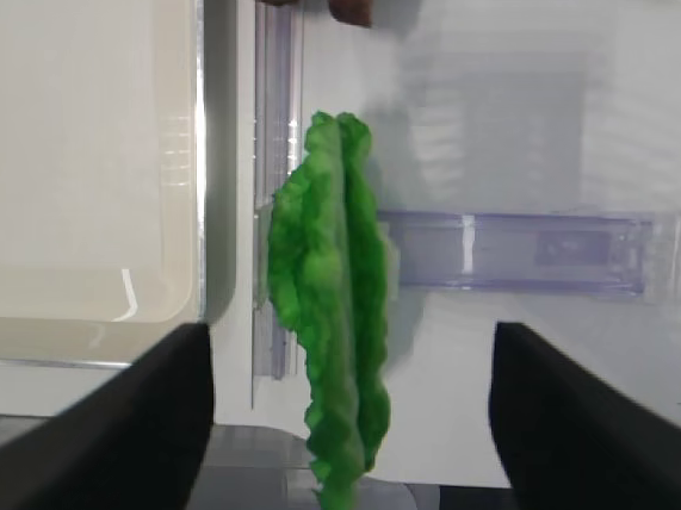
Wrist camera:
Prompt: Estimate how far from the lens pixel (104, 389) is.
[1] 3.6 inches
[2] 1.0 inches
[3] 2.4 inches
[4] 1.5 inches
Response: [1]

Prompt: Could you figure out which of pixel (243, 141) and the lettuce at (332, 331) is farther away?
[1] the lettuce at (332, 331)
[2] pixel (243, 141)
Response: [2]

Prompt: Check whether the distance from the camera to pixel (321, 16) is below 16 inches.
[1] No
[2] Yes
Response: [2]

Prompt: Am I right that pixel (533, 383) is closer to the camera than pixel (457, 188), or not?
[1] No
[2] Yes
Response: [2]

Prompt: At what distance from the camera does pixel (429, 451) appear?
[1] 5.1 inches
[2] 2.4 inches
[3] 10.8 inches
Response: [3]

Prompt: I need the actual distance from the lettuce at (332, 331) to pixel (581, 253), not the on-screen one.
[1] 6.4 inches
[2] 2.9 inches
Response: [1]

